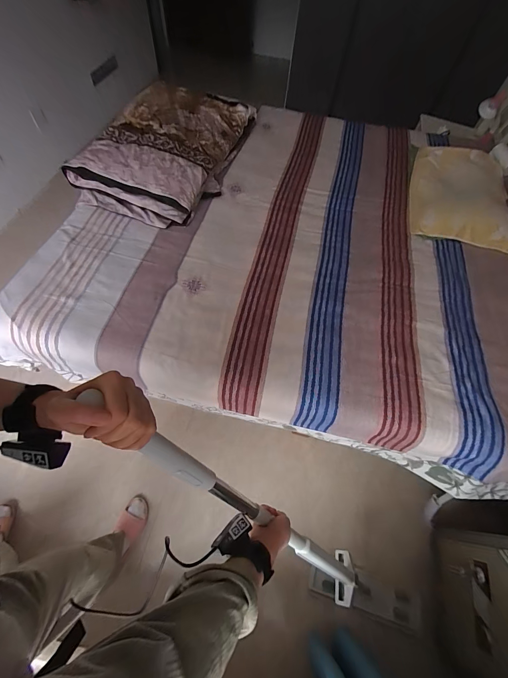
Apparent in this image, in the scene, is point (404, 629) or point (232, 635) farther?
point (404, 629)

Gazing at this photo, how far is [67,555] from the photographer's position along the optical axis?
0.68 m

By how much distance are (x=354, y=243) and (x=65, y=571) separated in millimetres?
1343

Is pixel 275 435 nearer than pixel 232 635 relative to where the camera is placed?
No

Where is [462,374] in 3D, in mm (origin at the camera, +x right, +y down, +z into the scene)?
(653, 111, 902)

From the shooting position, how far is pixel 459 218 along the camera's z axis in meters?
1.20

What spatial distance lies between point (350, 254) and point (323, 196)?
0.35m

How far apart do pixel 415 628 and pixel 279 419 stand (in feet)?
2.87

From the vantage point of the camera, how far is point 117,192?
3.828ft

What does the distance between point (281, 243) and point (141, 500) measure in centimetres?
116.8

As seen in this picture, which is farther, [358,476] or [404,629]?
[358,476]

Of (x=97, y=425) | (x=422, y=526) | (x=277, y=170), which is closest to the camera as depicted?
(x=97, y=425)

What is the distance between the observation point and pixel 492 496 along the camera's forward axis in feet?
2.92

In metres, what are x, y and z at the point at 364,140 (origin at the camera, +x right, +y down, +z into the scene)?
(0.617, -1.107, 1.608)

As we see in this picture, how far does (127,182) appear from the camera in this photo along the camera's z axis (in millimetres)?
1135

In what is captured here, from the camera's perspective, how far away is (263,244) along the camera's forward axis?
1.15 metres

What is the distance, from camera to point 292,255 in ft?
3.67

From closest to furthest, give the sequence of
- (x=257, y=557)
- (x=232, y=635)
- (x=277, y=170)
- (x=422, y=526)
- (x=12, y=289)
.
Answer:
(x=232, y=635)
(x=257, y=557)
(x=12, y=289)
(x=422, y=526)
(x=277, y=170)

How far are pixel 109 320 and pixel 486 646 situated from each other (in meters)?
1.47

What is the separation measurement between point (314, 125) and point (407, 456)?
1693 mm

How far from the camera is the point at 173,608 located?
35.4 centimetres

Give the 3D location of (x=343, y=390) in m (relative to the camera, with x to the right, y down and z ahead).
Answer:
(0.274, 0.155, 0.875)

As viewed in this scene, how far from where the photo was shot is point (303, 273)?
108.2cm
